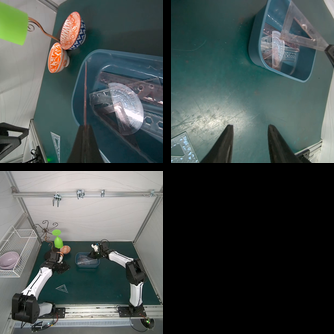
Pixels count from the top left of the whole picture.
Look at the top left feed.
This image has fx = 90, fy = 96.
The point at (83, 71) sits 0.225 m from the camera.
Along the camera's viewing axis, the point at (117, 6) is 0.250 m out.
The point at (56, 6) is more remote from the camera than the point at (2, 36) by 0.312 m.
Along the camera's viewing axis, the point at (26, 90) is 0.584 m out.
Seen from the camera, the point at (110, 96) lies at a depth of 0.213 m.
The point at (56, 6) and the point at (83, 38) are 0.392 m apart.
